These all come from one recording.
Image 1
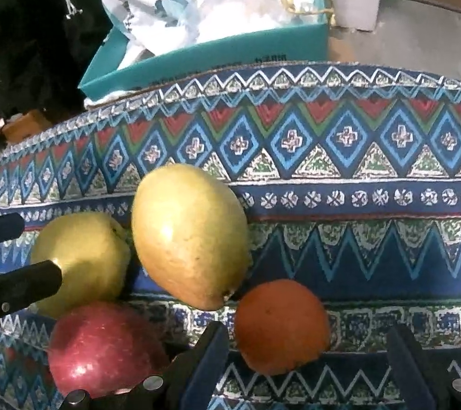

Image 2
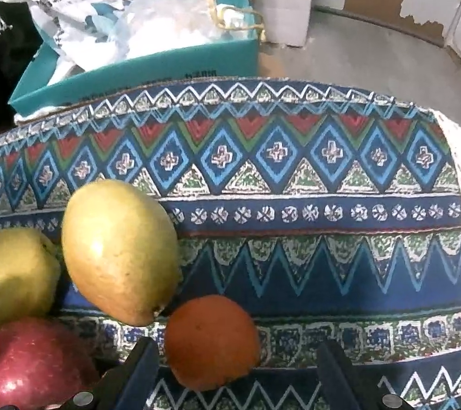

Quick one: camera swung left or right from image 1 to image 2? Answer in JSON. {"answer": "right"}
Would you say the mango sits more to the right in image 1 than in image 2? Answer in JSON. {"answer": "yes"}
